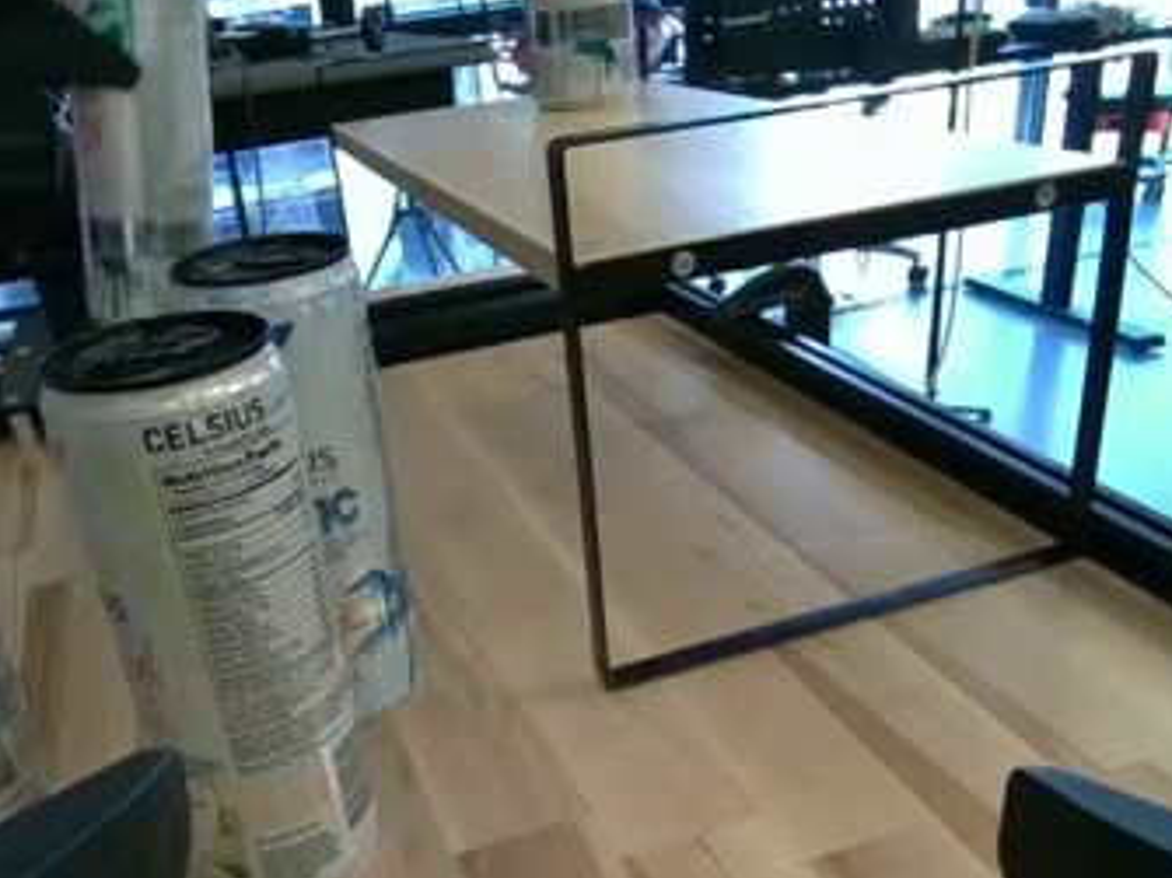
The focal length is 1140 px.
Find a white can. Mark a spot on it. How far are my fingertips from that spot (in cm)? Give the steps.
Where the fingertips would meet: pixel (625, 806), depth ≈ 10.9 cm
White can: pixel (589, 68), depth ≈ 61.4 cm
Ahead = object depth − fingertip depth = 61.4 − 10.9 = 50.5 cm
Right of the fingertips ≈ 3.0 cm
Down from the fingertips ≈ -31.5 cm
Distance = √(ahead² + right² + down²) = √(50.5² + 3.0² + (-31.5)²) = 59.6 cm
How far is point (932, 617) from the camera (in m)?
0.417
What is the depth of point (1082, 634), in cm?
39.8
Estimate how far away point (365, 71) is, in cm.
108.3
